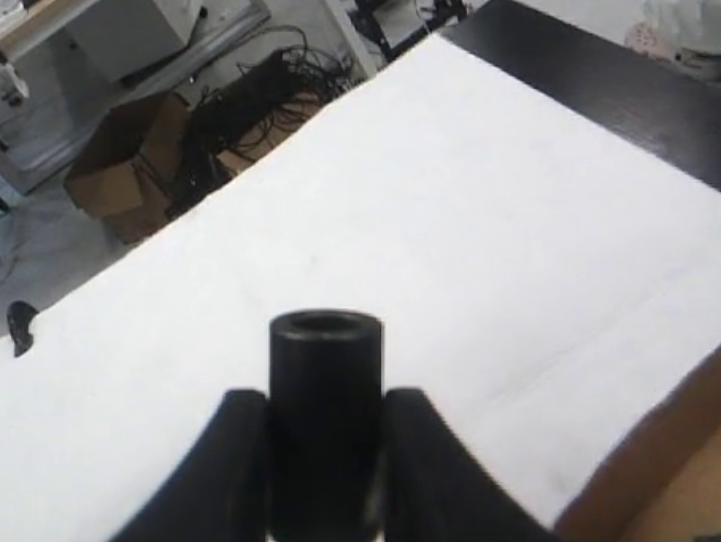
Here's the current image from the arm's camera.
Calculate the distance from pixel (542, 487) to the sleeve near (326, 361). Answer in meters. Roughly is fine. The distance separating pixel (542, 487) and the sleeve near (326, 361) is roughly 0.34 meters.
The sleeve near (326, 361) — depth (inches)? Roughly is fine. From where the picture was taken, the sleeve near (326, 361) is about 4 inches away.
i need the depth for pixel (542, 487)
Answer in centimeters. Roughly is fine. Along the camera's viewing axis, pixel (542, 487) is 42 centimeters out.
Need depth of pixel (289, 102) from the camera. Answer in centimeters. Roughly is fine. The camera is separated from pixel (289, 102) by 198 centimeters.
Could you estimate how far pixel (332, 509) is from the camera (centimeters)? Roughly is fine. The distance between the lens and pixel (332, 509) is 11 centimeters.
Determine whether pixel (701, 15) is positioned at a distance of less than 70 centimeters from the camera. nope
